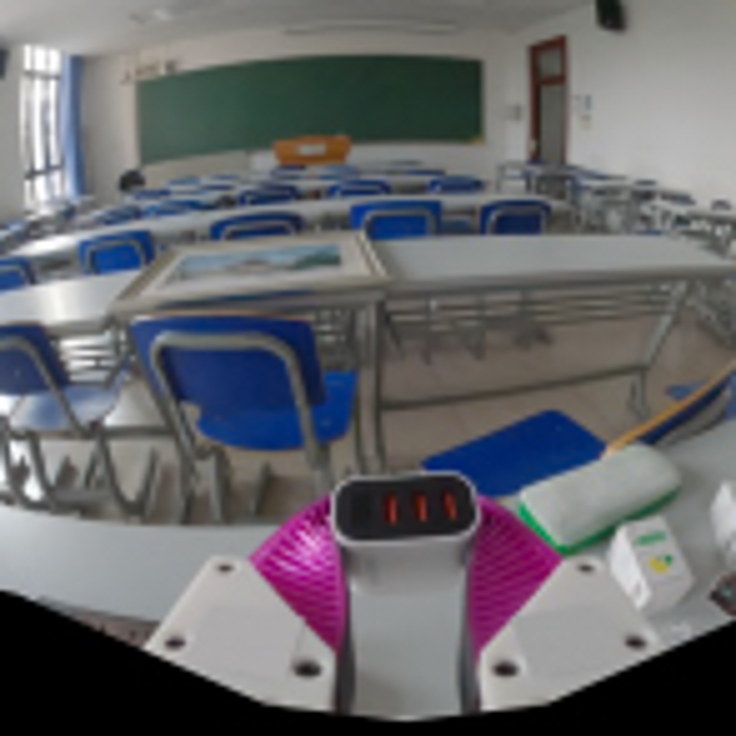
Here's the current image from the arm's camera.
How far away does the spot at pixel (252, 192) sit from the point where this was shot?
~96.0 inches

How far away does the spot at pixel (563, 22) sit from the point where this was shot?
~161.4 inches

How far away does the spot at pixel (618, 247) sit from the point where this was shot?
~46.0 inches

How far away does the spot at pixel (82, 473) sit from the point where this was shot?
~55.6 inches

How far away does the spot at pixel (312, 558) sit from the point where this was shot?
~4.1 inches

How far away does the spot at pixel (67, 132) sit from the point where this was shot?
~184.2 inches

